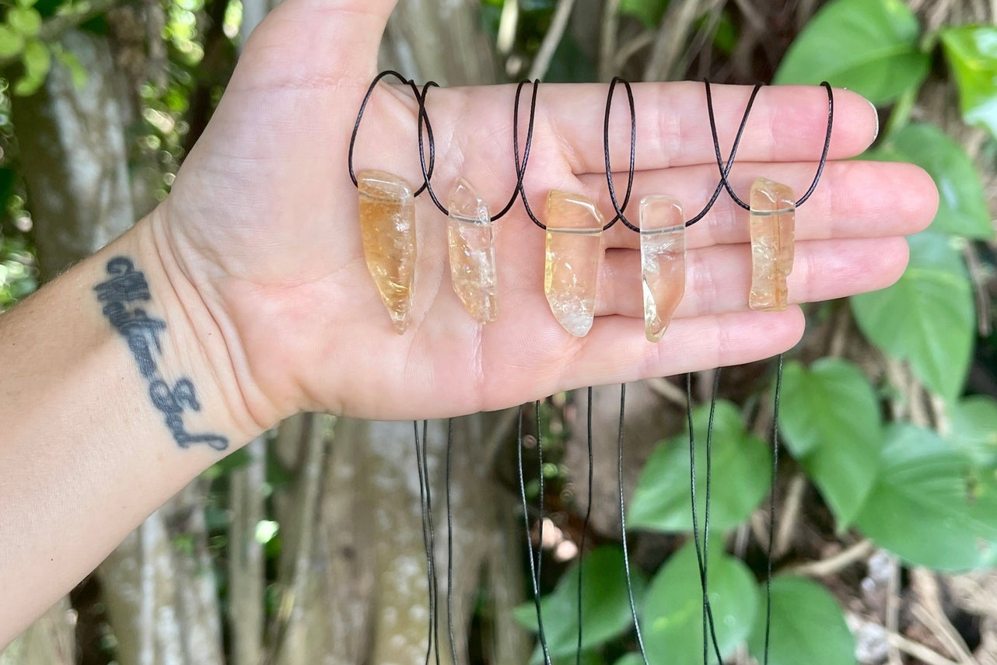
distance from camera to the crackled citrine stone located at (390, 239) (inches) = 9.7
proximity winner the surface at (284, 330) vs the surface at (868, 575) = surface at (284, 330)
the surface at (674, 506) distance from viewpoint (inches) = 11.7
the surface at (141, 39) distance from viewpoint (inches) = 12.2
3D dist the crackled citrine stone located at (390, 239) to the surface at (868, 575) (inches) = 8.1
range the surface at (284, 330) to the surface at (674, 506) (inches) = 4.7
